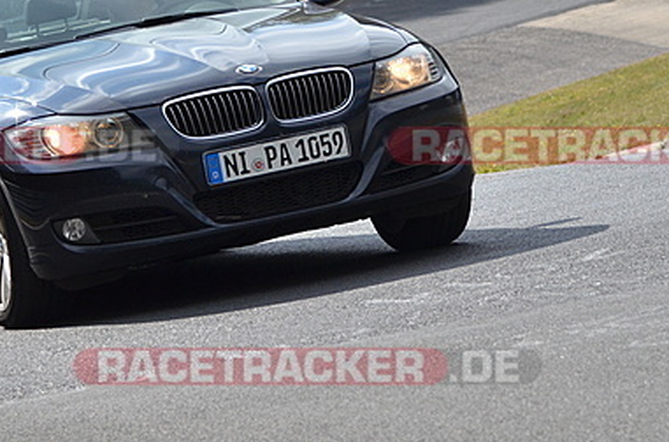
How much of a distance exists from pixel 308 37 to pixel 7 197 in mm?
1685

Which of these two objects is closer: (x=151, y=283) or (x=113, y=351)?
(x=113, y=351)

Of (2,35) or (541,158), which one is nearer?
(2,35)

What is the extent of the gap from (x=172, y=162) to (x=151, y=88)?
0.36 m

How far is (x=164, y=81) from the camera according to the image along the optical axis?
681 inches

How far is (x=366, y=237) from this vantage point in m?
22.3

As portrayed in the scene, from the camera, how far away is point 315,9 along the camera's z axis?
19.7 metres

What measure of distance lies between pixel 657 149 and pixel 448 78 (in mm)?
9546

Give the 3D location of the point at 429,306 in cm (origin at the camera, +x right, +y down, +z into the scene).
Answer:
(37, 34, 1601)

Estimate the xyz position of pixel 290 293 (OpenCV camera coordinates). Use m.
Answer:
(-0.19, 0.32, 18.03)

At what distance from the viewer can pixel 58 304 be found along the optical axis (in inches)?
714

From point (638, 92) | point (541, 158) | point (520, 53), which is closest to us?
point (541, 158)

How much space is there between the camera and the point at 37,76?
1789 cm

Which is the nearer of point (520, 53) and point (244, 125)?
point (244, 125)

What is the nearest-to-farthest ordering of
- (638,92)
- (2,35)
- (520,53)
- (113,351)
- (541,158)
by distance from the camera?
1. (113,351)
2. (2,35)
3. (541,158)
4. (638,92)
5. (520,53)

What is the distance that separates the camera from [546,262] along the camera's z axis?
17557 millimetres

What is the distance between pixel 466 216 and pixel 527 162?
11.1m

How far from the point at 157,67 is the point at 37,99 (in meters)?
0.57

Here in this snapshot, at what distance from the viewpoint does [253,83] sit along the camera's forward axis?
17338 millimetres

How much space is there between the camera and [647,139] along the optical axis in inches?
1182

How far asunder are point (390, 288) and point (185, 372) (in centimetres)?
275

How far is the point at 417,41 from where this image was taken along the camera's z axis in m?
18.5

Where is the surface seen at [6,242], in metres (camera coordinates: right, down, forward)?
(-1.42, 0.09, 17.55)
